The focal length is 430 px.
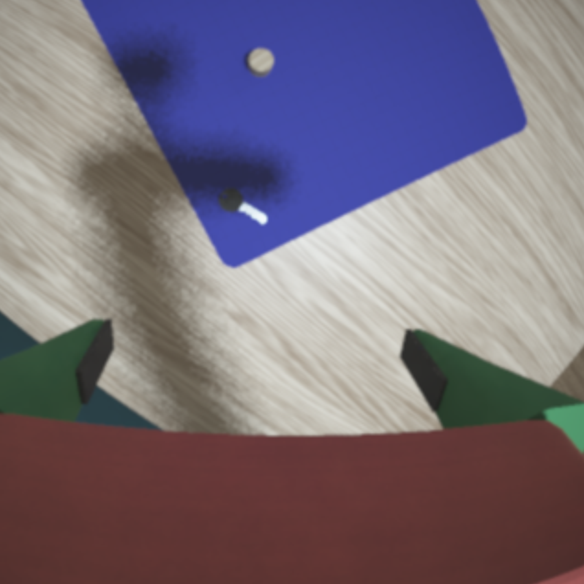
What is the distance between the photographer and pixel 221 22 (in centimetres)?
34.6

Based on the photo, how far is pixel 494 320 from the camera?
1.566ft

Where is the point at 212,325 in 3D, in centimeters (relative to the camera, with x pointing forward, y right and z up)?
(43.9, -8.3, -3.5)

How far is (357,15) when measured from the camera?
0.36 m

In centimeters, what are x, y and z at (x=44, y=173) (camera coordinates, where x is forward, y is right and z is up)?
(36.9, -24.5, 12.0)

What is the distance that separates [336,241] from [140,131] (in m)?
0.22

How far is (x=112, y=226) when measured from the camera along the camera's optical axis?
39.5cm

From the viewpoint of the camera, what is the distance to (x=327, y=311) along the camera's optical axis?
44.8cm

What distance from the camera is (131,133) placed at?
369mm

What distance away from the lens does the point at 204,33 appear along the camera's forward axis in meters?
0.35

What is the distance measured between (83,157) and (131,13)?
0.497 ft

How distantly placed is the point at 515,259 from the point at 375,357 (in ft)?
0.66

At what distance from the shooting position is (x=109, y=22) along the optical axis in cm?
33.0

